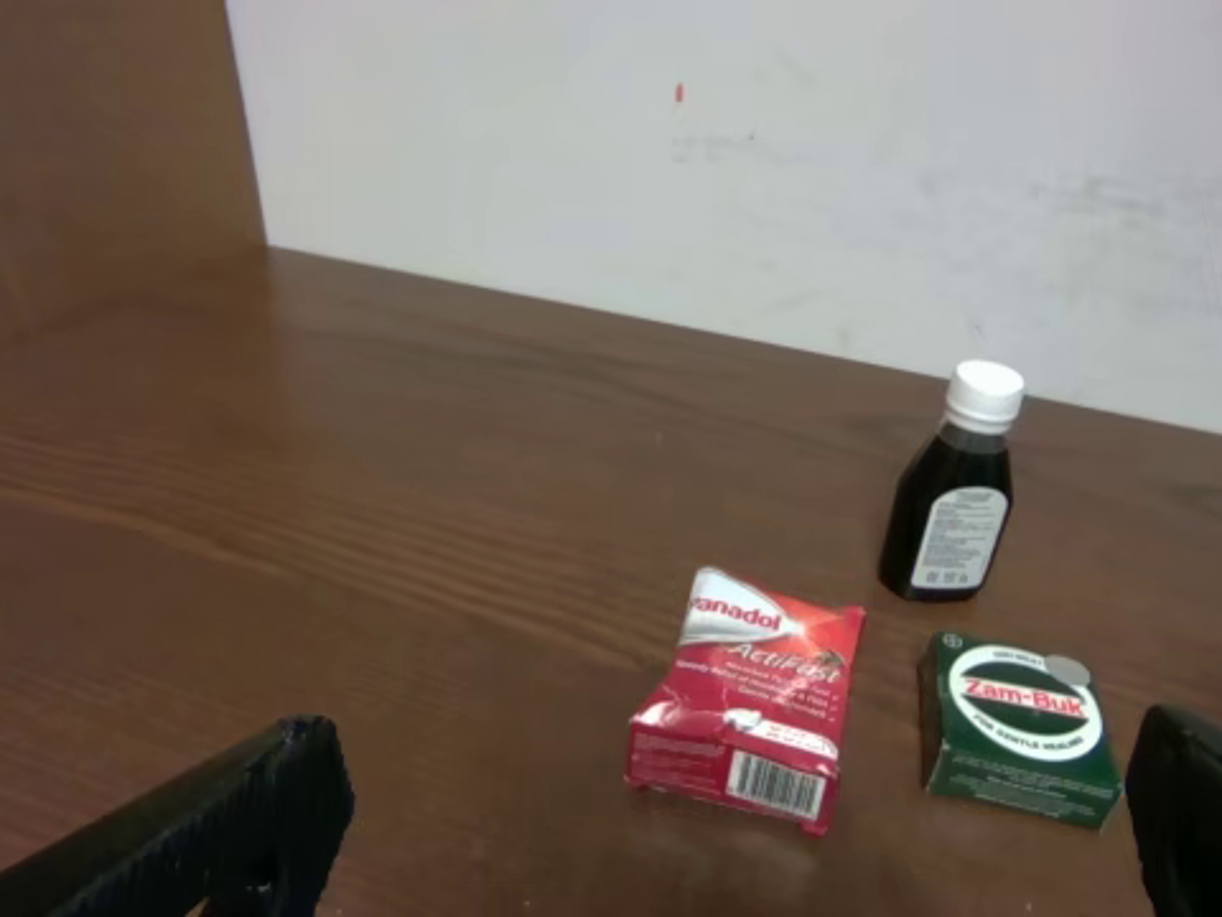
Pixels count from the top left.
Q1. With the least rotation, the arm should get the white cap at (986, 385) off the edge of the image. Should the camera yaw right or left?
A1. left

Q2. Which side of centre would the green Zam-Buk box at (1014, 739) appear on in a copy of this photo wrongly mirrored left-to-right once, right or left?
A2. left

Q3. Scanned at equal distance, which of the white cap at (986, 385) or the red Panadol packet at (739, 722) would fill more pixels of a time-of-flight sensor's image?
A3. the red Panadol packet

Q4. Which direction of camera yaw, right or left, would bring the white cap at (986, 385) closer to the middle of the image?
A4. right

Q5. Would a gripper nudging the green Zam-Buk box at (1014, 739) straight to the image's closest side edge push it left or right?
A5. right

